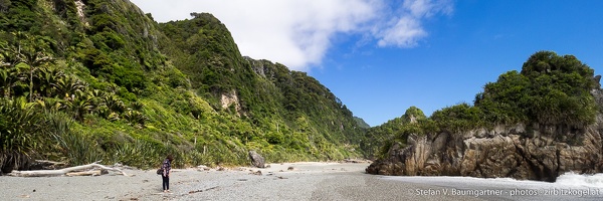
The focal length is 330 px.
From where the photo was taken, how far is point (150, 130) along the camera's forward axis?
127 feet

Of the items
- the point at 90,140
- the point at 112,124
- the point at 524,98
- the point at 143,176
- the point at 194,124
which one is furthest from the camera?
the point at 194,124

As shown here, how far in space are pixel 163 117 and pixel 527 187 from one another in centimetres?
4640

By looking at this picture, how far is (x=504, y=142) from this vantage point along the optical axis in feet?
83.3

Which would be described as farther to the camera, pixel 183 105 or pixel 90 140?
pixel 183 105

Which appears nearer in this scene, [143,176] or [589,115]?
[143,176]

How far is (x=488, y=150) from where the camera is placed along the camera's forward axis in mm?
25453

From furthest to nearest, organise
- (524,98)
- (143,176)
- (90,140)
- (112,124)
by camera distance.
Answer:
(112,124)
(524,98)
(90,140)
(143,176)

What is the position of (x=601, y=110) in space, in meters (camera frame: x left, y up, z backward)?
(-24.77, -0.79, -27.02)

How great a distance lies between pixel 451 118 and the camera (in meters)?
28.0

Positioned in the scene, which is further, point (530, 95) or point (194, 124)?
point (194, 124)

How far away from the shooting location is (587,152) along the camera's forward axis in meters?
23.5

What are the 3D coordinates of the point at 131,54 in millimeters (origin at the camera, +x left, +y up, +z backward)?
(33481, 8988, -64312)

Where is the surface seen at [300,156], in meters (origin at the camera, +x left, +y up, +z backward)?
(0.12, -13.58, -79.69)

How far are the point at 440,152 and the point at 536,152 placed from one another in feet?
21.3

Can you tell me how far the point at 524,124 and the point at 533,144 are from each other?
1980 mm

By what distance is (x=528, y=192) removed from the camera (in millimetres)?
15234

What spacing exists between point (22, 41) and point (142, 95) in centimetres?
1761

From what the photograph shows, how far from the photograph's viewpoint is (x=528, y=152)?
80.3ft

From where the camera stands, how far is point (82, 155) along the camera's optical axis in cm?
1902

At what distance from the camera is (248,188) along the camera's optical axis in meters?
14.5

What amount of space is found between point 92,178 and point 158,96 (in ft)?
156

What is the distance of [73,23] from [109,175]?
53.9 metres
